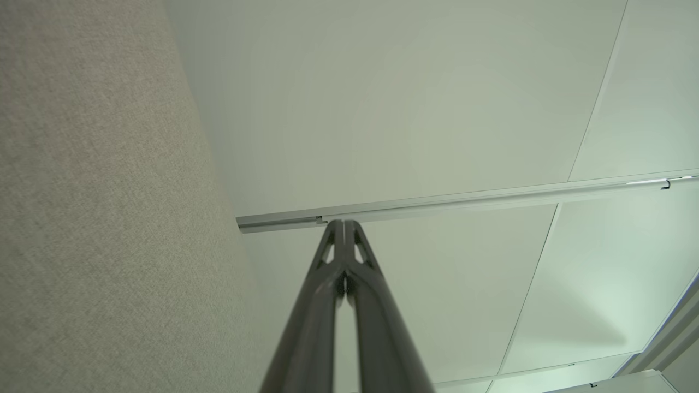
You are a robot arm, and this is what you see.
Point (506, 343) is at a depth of 1224 mm.
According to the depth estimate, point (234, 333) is 367 mm from the camera.
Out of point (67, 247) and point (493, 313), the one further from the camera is point (493, 313).
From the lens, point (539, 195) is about 830 mm away.
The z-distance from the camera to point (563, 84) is 661 mm.
